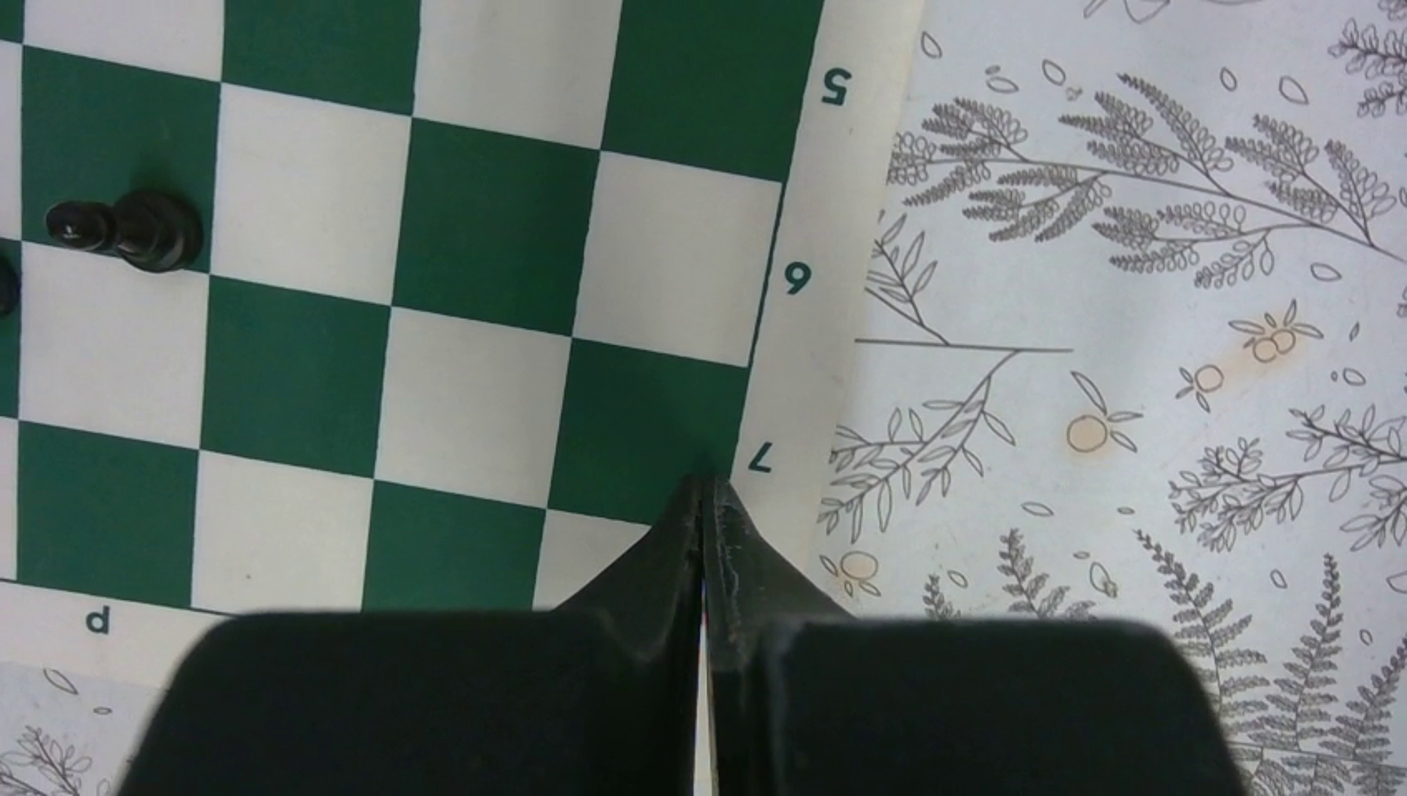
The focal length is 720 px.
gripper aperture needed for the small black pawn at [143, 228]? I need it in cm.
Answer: 1.2 cm.
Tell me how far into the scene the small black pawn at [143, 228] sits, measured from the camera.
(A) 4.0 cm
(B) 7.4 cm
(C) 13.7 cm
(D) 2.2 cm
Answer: (C) 13.7 cm
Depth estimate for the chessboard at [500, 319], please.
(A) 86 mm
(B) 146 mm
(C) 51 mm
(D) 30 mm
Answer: (B) 146 mm
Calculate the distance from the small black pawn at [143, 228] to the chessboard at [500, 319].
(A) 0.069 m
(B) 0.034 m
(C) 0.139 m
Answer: (A) 0.069 m
